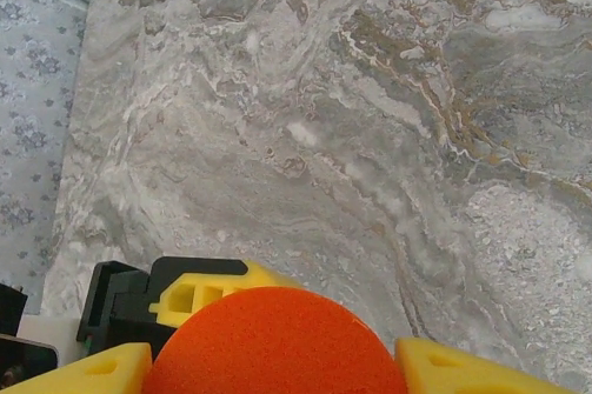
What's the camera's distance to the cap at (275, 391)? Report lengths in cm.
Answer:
It's roughly 7.3 cm from the lens.
